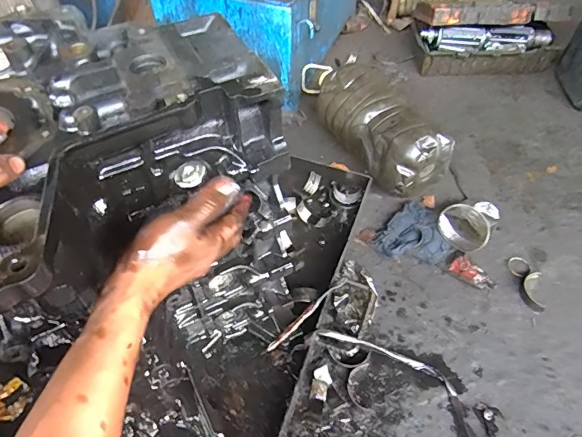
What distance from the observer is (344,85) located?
965 millimetres

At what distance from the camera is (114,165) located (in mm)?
385

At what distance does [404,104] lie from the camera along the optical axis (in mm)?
897

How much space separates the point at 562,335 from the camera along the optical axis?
76.1cm

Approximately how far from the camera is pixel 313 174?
955 mm

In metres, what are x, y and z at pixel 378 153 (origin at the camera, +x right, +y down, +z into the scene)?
(0.177, -0.132, 0.872)

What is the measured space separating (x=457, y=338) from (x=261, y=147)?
0.53 m

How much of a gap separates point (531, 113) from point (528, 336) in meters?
0.66

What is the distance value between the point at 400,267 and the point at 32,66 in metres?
0.67

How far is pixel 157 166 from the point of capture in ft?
1.33

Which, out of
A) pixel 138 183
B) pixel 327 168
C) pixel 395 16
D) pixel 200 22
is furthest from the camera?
pixel 395 16

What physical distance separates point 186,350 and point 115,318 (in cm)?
36.0

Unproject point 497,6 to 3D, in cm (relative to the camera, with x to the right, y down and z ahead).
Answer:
(54.3, -55.7, 113.2)

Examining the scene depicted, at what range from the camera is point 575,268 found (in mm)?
847

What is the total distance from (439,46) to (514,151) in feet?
1.20

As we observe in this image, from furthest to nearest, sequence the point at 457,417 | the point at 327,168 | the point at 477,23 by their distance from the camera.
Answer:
the point at 477,23, the point at 327,168, the point at 457,417

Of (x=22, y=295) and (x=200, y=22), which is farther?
(x=200, y=22)

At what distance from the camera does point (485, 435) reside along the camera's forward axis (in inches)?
25.49

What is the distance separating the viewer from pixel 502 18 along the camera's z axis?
115.6 centimetres

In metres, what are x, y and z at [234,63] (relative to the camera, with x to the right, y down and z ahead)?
(-0.053, -0.148, 0.410)

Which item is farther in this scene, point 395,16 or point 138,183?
point 395,16

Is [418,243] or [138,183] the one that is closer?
[138,183]

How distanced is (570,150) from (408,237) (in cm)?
53.2
